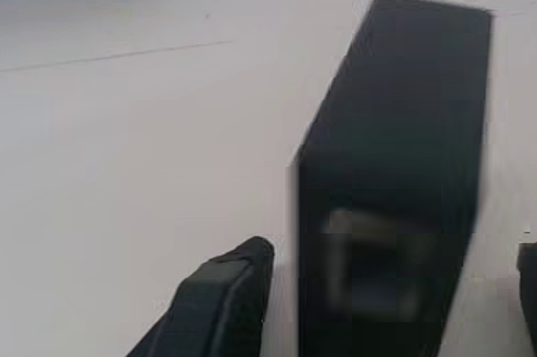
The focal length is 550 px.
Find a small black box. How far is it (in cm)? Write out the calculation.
Pixel: (395, 213)
Opposite edges: (298, 206), (471, 234)
Span in pixels = sqrt((471 - 298)^2 + (234 - 206)^2) = 175 px
Actual span ≈ 2.1 cm
Depth = focal length * actual span / span in pixels = 550 * 2.1 / 175 = 6.6 cm
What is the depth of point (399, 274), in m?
0.067
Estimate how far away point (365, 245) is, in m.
0.066
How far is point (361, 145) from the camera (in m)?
0.065
